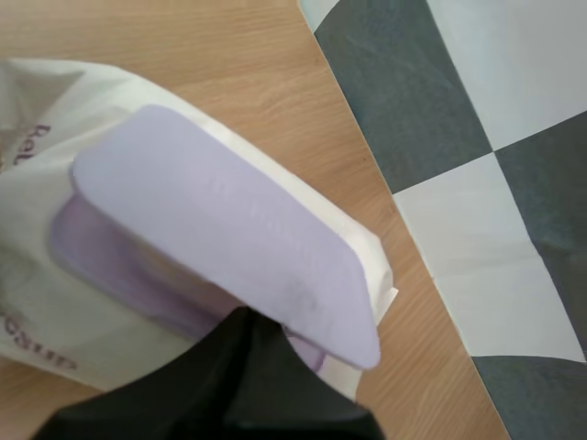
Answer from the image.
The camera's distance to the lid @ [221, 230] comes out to 10.9 cm.
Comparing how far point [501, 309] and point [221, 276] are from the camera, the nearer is point [221, 276].
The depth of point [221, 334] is 9.3 cm.
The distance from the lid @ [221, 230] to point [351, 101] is 23.0 cm.
